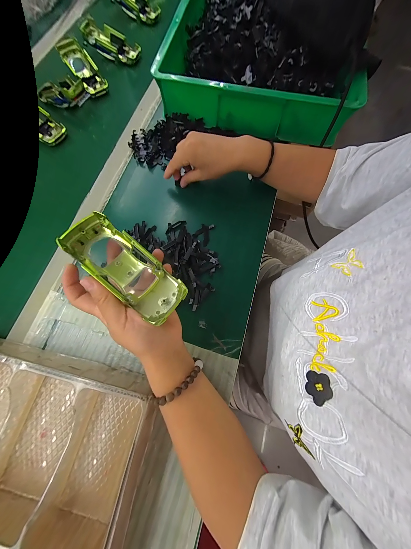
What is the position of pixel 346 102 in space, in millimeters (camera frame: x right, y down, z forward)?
(227, -277, 289)

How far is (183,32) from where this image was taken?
376mm

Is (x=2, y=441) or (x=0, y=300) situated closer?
(x=2, y=441)

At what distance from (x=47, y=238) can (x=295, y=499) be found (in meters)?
0.74

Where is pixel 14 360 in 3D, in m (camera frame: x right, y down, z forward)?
(-0.226, 0.101, 0.212)

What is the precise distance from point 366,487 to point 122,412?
24.7 cm

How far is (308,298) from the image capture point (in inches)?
8.39

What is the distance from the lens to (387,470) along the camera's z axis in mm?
121

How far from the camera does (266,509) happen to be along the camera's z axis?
6.56 inches

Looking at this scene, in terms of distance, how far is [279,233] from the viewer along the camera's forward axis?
2.282 feet

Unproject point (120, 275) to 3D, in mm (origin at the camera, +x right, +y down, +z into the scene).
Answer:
(-97, 1, 204)

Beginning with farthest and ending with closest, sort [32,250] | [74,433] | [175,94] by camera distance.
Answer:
[32,250] > [175,94] > [74,433]

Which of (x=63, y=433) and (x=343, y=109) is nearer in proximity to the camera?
(x=63, y=433)

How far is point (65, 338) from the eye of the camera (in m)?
0.27

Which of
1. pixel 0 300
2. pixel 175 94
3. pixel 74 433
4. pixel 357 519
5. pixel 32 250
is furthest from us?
pixel 32 250

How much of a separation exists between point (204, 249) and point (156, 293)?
0.445 ft

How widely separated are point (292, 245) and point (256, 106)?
0.45m

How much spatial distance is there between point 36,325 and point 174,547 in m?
0.33

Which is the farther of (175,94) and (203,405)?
(175,94)

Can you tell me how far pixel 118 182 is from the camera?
1.129 ft

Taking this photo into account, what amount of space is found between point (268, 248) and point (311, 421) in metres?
0.57

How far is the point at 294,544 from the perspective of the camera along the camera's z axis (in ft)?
0.47

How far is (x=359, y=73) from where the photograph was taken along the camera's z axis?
0.993 ft
